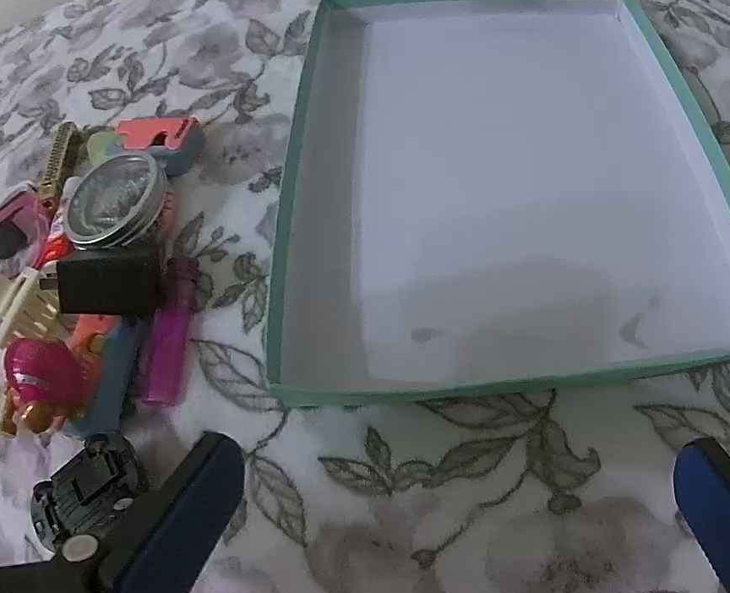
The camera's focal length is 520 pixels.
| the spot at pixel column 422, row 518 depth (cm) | 20.0 |
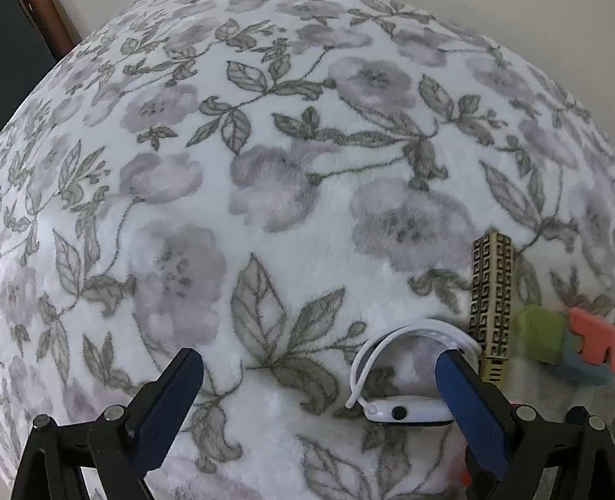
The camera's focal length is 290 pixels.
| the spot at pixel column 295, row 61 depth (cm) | 20.3 |
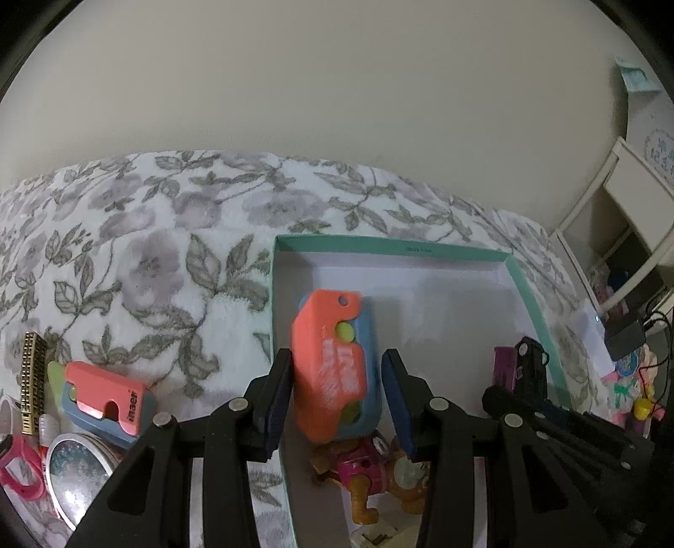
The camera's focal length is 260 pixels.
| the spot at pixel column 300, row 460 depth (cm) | 11.8 |
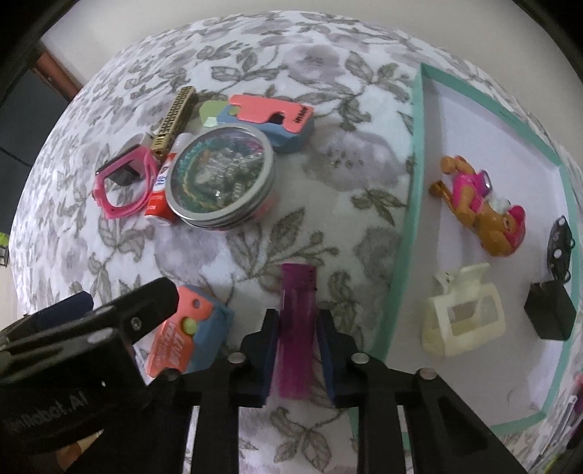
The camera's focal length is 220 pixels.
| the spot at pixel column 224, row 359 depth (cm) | 7.6 |
